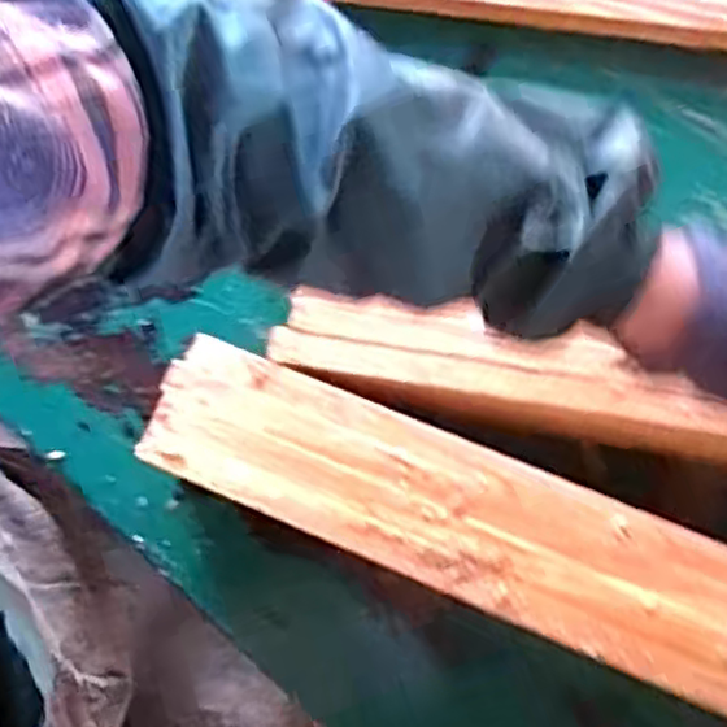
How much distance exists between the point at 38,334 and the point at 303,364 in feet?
0.670

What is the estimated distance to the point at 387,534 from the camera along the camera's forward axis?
46.8 cm

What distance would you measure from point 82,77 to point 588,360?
298mm

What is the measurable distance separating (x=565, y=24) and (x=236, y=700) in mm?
598

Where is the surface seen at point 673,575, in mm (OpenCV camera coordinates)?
(159, 109, 443)

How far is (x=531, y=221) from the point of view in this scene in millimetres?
327

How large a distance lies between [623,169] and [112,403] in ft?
1.226

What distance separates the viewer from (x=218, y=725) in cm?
72.5

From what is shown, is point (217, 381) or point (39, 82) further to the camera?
point (217, 381)

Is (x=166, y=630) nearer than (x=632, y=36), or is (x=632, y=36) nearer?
(x=632, y=36)

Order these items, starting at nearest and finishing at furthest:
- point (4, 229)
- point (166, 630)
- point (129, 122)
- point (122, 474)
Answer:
point (4, 229), point (129, 122), point (122, 474), point (166, 630)

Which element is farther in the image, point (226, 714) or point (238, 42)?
point (226, 714)

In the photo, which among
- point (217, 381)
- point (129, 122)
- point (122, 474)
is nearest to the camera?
point (129, 122)

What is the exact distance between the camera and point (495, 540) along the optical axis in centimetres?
45.8

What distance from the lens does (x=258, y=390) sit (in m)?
0.497

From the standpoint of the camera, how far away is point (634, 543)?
45.1 cm

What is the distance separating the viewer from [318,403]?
0.494 metres

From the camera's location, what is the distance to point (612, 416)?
0.473 m

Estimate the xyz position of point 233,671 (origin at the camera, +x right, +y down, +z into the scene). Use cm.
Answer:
(-11.2, 27.0, 78.5)

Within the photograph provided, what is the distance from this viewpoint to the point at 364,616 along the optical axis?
1.724 feet

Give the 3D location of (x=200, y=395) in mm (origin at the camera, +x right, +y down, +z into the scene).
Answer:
(-89, 18, 500)

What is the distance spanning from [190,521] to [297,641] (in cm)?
9.9
